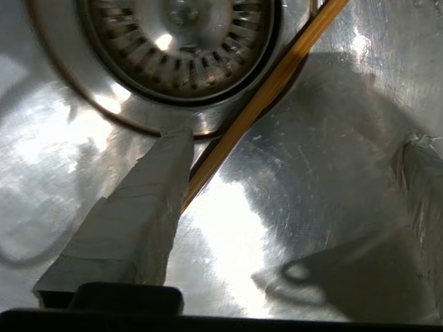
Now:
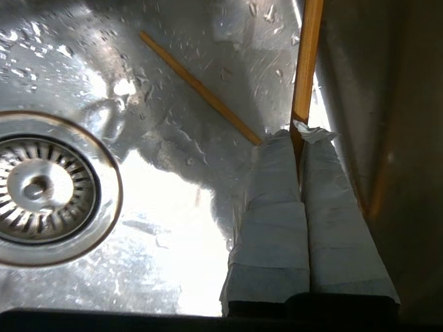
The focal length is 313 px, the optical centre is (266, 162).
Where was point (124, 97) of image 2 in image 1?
out of view
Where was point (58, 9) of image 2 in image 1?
out of view
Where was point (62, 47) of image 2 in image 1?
out of view
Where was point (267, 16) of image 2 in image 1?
out of view
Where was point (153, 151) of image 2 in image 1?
out of view
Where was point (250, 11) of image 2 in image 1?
out of view
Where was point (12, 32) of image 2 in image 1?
out of view
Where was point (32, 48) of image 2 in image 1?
out of view
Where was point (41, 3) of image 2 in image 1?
out of view
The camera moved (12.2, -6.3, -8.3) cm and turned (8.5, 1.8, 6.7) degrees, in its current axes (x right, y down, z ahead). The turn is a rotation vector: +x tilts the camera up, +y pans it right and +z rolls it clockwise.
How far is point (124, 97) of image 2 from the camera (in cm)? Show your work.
Same point in image 1: out of view, so can't triangulate
Estimated depth: about 23.6 cm
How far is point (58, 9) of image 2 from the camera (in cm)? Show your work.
Same point in image 1: out of view, so can't triangulate
Estimated depth: about 21.6 cm
